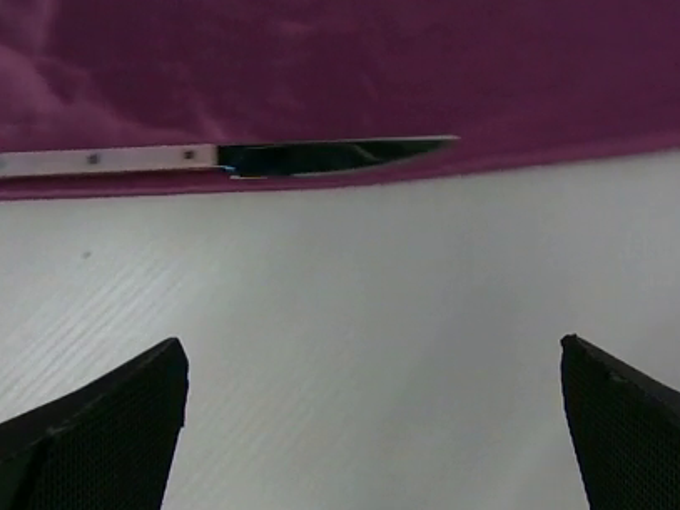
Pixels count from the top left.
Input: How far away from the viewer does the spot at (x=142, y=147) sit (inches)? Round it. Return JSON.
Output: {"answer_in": 13}
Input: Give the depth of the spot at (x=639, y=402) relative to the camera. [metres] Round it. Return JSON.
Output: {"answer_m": 0.10}
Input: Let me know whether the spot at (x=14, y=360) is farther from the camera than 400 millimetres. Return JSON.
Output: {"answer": false}
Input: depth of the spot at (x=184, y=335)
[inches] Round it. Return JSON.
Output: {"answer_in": 13}
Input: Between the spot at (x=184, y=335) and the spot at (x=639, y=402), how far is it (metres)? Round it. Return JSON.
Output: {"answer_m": 0.25}
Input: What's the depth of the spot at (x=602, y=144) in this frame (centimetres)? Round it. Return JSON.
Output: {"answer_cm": 32}
